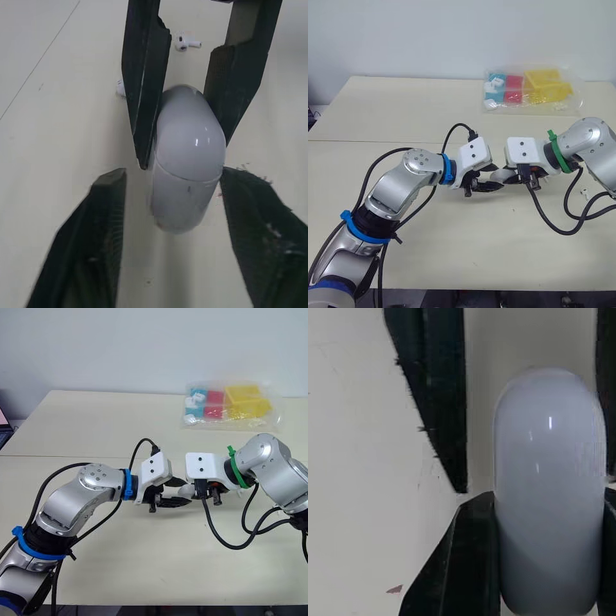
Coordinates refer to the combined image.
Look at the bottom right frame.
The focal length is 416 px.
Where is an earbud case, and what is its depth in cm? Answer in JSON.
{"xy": [550, 461], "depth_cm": 7.2}
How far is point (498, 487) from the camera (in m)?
0.08
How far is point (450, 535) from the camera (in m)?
0.07
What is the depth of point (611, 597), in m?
0.07
